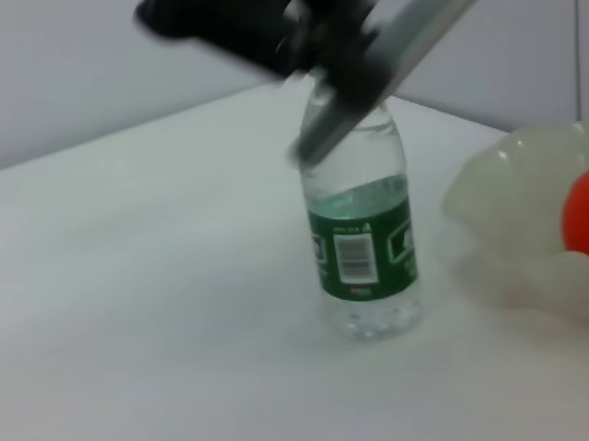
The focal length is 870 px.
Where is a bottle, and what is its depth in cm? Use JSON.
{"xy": [357, 196], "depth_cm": 47.7}
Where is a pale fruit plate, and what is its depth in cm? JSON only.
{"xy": [507, 196], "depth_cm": 58.3}
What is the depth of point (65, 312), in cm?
61.1
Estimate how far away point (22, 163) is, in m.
0.934
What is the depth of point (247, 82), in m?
1.012
